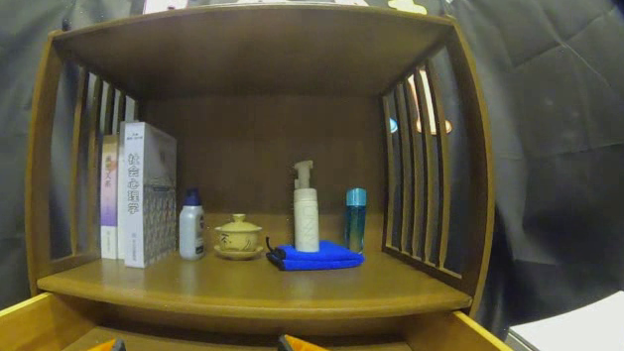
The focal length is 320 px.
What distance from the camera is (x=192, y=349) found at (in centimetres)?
35.8

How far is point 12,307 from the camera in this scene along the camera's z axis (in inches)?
8.26

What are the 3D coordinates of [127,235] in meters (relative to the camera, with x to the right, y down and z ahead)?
(-0.262, 0.099, 0.406)

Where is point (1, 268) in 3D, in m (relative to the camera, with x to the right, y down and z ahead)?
(-0.837, 0.290, 0.556)

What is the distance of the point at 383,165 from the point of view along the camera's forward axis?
0.695m

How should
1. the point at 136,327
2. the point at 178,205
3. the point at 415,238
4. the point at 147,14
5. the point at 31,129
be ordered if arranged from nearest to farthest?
1. the point at 31,129
2. the point at 147,14
3. the point at 136,327
4. the point at 415,238
5. the point at 178,205

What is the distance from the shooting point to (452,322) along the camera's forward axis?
1.058ft

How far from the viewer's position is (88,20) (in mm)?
1093

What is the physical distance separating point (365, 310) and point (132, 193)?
0.360 meters

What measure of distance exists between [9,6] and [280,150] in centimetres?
124.2

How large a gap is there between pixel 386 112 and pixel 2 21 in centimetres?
131.5

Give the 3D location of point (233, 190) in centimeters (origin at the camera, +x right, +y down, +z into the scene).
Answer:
(-15.9, 3.6, 64.9)

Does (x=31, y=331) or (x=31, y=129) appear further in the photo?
(x=31, y=129)

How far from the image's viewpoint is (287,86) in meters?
0.632

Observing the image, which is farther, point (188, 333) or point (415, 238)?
point (415, 238)

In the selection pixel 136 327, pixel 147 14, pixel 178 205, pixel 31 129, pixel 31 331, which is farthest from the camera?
pixel 178 205

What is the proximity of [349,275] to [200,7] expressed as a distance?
0.457 metres

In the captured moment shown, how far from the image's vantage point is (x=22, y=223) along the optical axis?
25.98 inches

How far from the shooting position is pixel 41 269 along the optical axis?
0.909 feet

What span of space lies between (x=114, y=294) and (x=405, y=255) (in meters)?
0.458

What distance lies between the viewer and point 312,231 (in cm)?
56.9

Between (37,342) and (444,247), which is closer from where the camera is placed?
(37,342)

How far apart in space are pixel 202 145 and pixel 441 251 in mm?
510
